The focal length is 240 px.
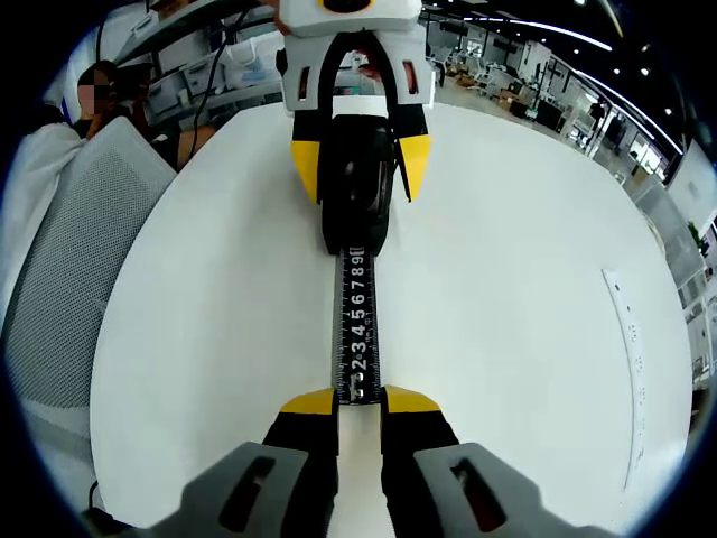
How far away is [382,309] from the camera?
0.155 meters

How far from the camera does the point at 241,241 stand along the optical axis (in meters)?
0.183

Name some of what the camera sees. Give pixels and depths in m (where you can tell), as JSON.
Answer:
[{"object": "case", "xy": [356, 181], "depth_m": 0.129}, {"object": "blade", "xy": [359, 325], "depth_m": 0.131}, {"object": "power strip", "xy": [630, 359]}]

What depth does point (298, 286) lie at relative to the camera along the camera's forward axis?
163 mm

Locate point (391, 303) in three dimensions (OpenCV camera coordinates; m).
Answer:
(0.019, 0.017, 0.158)

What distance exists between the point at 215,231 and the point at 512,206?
0.312m

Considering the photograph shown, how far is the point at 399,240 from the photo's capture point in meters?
0.186

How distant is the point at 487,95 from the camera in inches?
131.05

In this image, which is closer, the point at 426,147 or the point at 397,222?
the point at 426,147

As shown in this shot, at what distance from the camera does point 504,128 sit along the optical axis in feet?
1.225

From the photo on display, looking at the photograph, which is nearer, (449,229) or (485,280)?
(485,280)

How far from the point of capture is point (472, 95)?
10.218 feet

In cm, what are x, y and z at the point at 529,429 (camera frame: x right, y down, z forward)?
(11.6, 10.6, 10.8)

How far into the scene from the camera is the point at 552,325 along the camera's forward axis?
0.149 m

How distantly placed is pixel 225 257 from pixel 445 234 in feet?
0.613

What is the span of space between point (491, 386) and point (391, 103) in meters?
0.197

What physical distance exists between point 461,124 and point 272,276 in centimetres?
40.9
